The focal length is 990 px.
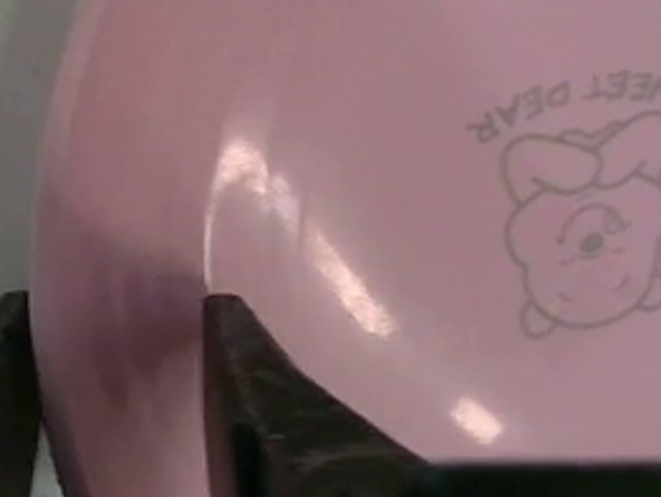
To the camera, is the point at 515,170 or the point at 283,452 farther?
the point at 515,170

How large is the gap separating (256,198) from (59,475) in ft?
0.167

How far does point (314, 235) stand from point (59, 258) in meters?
0.043

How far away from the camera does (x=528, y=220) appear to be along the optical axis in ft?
0.562

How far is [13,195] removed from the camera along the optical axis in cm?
14.1

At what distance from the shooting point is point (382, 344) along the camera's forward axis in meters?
0.167

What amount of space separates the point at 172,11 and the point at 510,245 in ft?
0.228

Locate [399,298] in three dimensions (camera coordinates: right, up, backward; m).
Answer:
(0.011, -0.008, -0.166)

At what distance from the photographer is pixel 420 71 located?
158mm

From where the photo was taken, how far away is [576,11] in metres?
0.166

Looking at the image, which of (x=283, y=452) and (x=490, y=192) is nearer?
(x=283, y=452)

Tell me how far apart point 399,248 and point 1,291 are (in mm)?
64

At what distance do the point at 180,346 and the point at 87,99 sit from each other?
0.138 feet

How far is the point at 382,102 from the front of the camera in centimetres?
15.7

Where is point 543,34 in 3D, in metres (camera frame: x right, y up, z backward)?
(0.033, 0.034, -0.164)

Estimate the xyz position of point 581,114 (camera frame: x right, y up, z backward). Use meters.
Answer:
(0.040, 0.022, -0.170)

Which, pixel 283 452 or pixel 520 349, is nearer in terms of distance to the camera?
pixel 283 452

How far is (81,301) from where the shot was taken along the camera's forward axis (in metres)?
0.138

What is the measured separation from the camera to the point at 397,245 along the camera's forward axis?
16.4 centimetres

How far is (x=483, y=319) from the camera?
0.173 m

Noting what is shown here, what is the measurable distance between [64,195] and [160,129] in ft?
0.059
